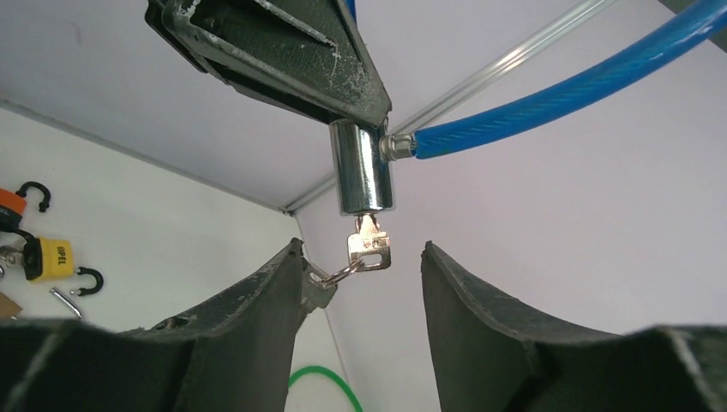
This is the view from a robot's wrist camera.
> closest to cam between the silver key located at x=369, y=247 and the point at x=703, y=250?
The silver key located at x=369, y=247.
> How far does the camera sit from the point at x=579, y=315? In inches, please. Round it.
It's 26 in away.
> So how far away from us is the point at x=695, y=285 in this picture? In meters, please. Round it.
It's about 0.60 m away.
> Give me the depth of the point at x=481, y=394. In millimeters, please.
I'd estimate 73 mm.
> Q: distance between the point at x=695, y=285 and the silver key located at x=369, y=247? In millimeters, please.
My estimate is 706 mm.
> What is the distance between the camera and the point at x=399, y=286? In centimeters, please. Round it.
It's about 84 cm away.
